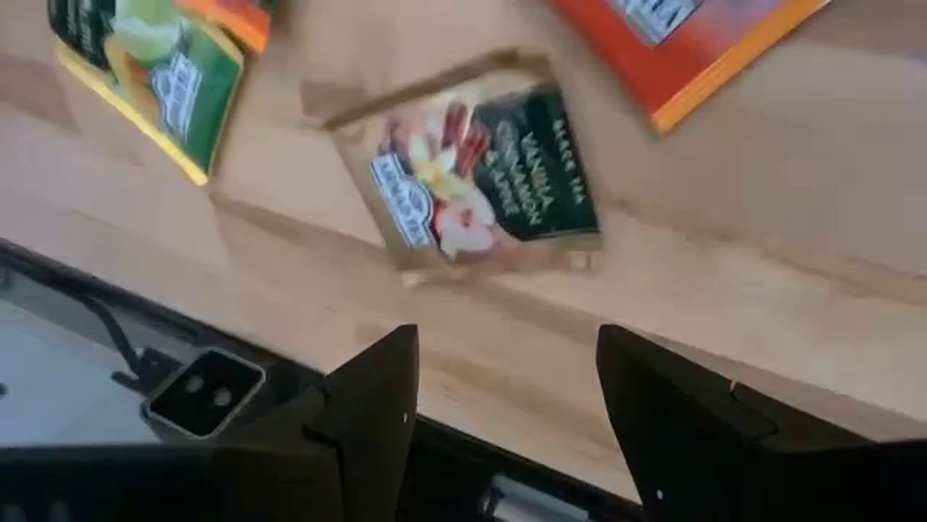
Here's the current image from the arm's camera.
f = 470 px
Query: From the tips of the fingers, how far is it to the brown-edged sachet at (478, 177)? A rough figure will do. Say it as you would aloud.
Result: six centimetres
